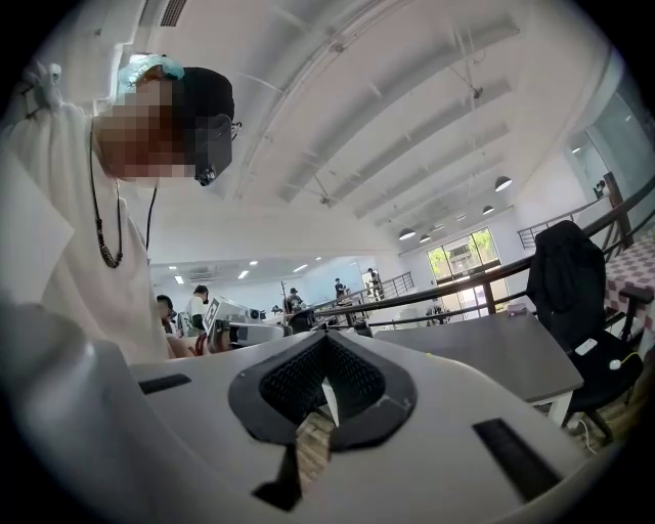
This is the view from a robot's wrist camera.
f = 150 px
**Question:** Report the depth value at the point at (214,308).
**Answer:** 9.3in

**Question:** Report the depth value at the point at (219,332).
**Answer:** 8.2in

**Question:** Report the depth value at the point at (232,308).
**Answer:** 10.0in

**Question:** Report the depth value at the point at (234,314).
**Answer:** 10.0in

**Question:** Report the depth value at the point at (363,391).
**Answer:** 2.7in

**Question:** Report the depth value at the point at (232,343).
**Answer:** 8.0in

